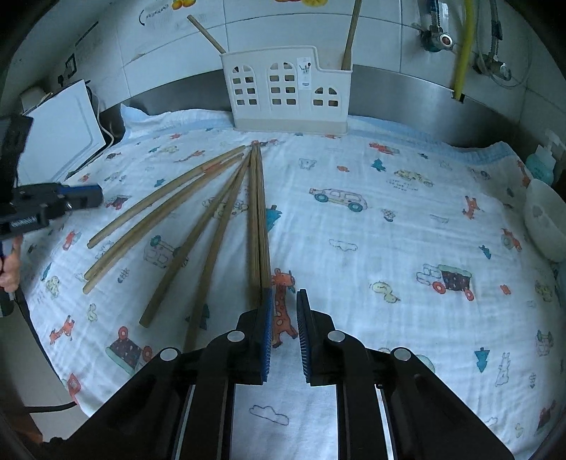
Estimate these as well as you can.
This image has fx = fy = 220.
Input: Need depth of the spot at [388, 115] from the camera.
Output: 319 mm
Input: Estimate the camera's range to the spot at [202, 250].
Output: 165 mm
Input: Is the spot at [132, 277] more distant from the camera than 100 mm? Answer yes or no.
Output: yes
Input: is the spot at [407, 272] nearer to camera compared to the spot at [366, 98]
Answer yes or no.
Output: yes
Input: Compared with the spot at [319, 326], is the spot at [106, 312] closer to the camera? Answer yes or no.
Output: no
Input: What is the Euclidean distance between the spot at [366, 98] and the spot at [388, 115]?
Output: 51 mm
